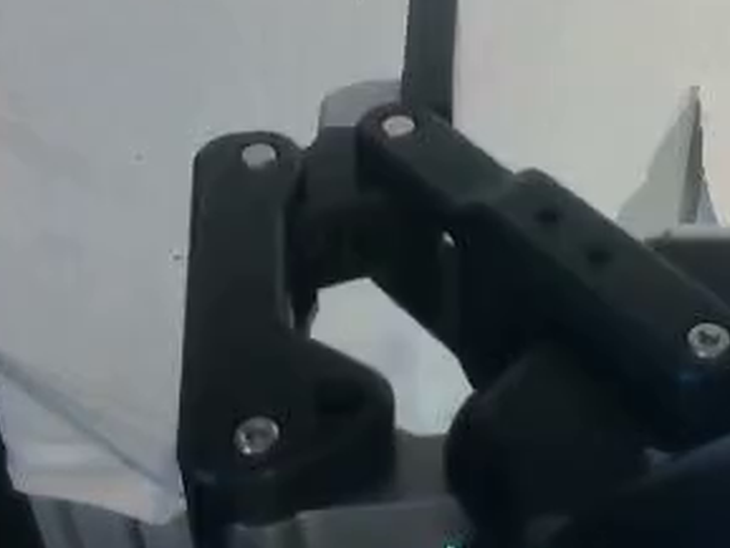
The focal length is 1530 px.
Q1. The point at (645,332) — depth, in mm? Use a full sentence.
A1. Looking through the camera, the point at (645,332) is about 136 mm away.

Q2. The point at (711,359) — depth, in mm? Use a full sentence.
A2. Looking through the camera, the point at (711,359) is about 131 mm away.

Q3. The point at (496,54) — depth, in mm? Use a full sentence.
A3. Looking through the camera, the point at (496,54) is about 694 mm away.

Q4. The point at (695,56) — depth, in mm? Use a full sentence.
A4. Looking through the camera, the point at (695,56) is about 682 mm away.

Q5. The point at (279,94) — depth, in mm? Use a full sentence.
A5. Looking through the camera, the point at (279,94) is about 726 mm away.

